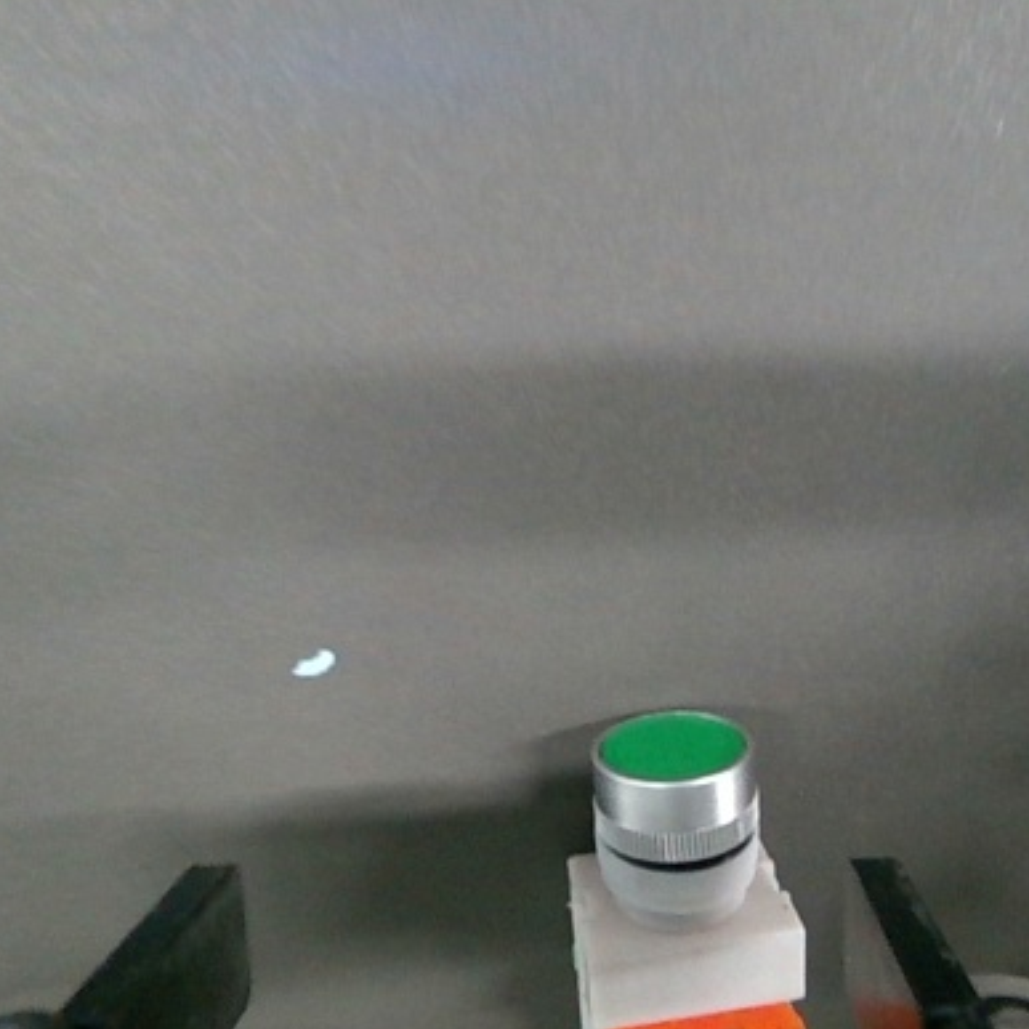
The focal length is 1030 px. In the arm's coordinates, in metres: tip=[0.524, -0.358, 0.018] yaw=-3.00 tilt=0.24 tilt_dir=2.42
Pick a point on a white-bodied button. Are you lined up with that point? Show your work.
White-bodied button: at (689, 913)
Where the gripper would land: (536, 847)
Offset right in the picture ≈ 0.023 m
Offset up in the picture ≈ 0.003 m
Picture right, in the arm's axes = (cos(yaw), sin(yaw)) = (cos(-3.00), sin(-3.00)) = (-0.990, -0.141)
Picture up, in the arm's axes = (-sin(yaw), cos(yaw)) = (0.141, -0.990)
Move = offset right × picture right + offset up × picture up = 0.023 × (-0.990, -0.141) + 0.003 × (0.141, -0.990) = (-0.022, -0.006) m
Target = tip + move = (0.524, -0.358) + (-0.022, -0.006) = (0.502, -0.364) m
Distance to move = √((-0.022)² + (-0.006)²) = 0.023 m
Lined up (within 0.02 m)? 0.023 ≥ 0.02, so no
